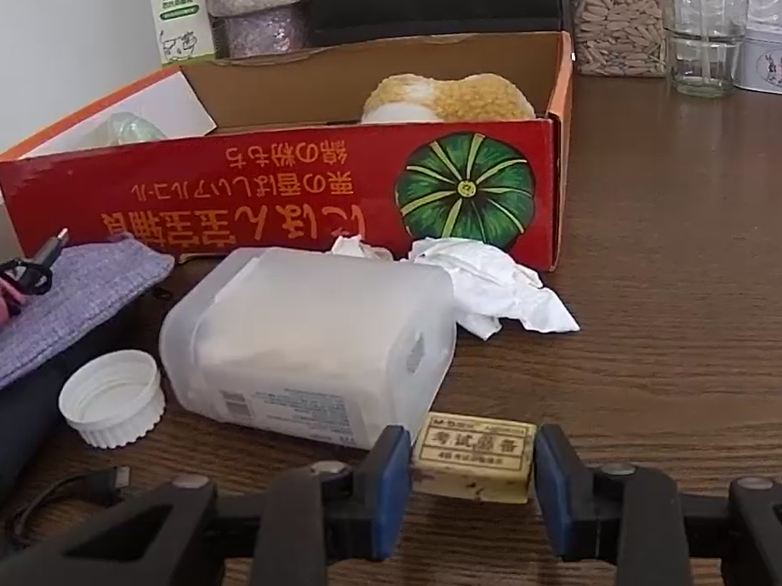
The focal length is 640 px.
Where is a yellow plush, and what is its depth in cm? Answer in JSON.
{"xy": [446, 99], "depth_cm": 35.5}
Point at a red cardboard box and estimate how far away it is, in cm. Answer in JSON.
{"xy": [269, 196], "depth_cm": 27.7}
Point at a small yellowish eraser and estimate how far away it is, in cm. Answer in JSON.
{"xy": [476, 453], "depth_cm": 14.3}
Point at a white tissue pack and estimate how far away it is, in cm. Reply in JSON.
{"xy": [311, 349], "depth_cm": 18.0}
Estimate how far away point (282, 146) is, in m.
0.26
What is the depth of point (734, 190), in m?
0.35
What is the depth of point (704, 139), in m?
0.43
